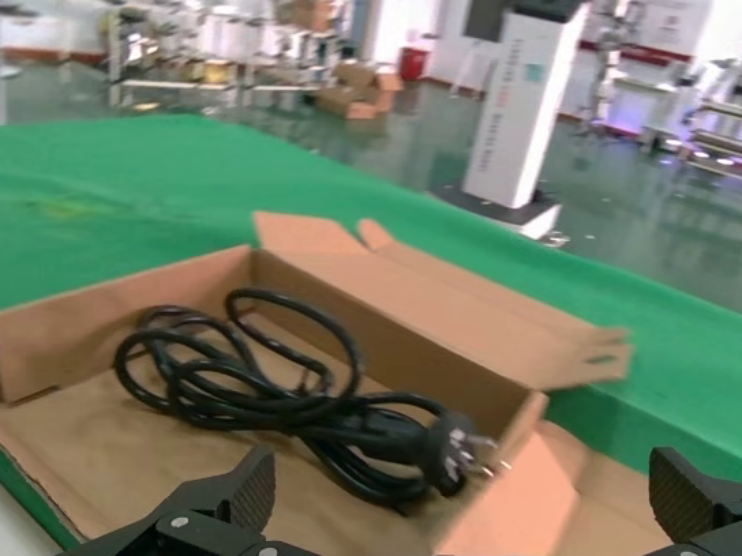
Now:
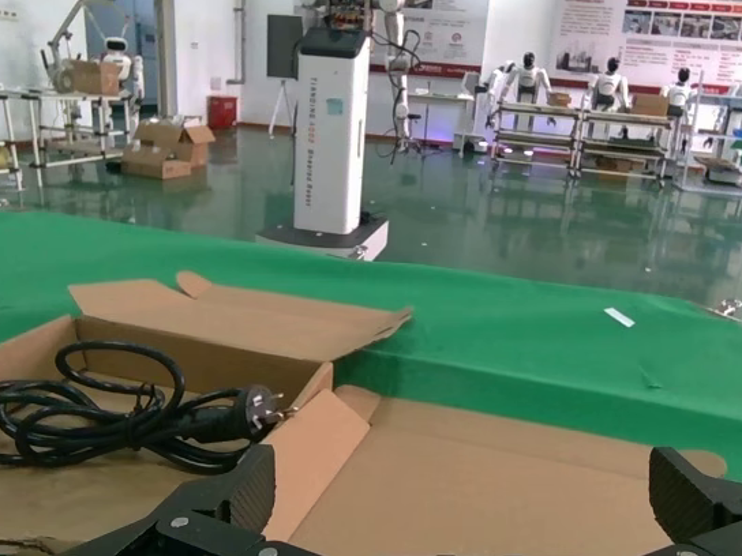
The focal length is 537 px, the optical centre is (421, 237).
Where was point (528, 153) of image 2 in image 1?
[725, 162]
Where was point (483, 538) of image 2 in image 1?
out of view
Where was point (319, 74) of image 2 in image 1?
[525, 36]
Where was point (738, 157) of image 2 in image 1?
out of view
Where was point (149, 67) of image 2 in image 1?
[356, 11]
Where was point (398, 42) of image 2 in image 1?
[617, 14]
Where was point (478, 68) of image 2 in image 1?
[687, 58]
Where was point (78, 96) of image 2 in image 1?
[292, 29]
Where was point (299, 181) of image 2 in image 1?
[478, 145]
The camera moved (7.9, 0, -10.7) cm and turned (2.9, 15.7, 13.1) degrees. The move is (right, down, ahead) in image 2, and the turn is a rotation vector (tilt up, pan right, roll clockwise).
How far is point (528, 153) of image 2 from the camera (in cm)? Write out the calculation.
Same point in image 1: (725, 162)
Lens distortion: small
Corrected for the turn = (725, 162) rotated by (-2.9, -15.7, -13.1) degrees = (534, 152)
Disparity in x = 534 - 528 = 6 px, too small to triangulate
Depth ~ 624.6 cm
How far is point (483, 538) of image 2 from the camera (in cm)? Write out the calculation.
Same point in image 1: out of view, so can't triangulate
Depth ~ 32.6 cm
